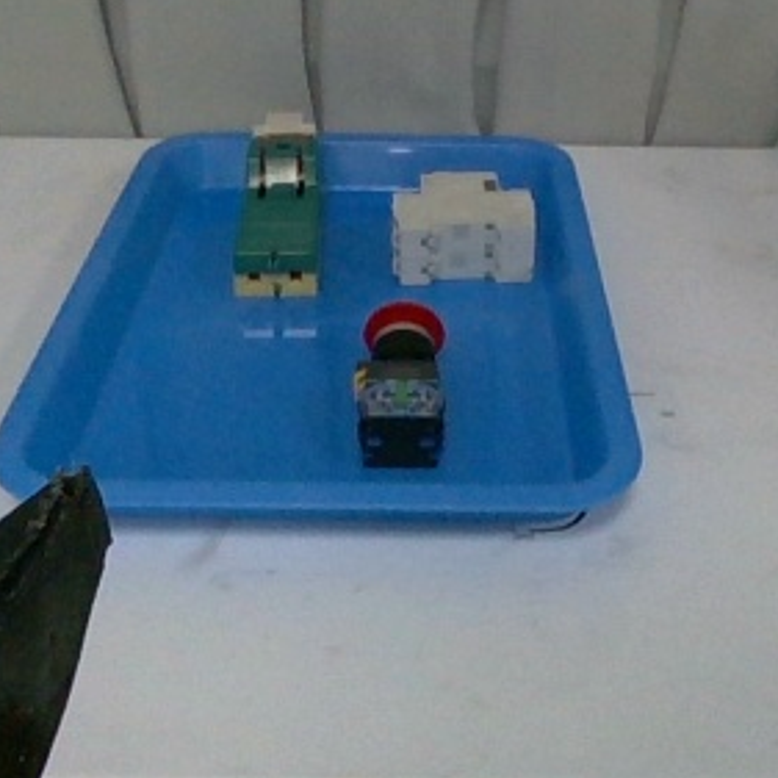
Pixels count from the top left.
**Question:** For the slowest grab of the blue tray seen at (x=203, y=402), should the gripper parked at the left or right edge of the picture be used?
**Answer:** right

**Question:** Suppose another picture is butted against this photo's right edge. Is the blue tray seen at (x=203, y=402) nearer that shared border than the opposite edge?
**Answer:** no

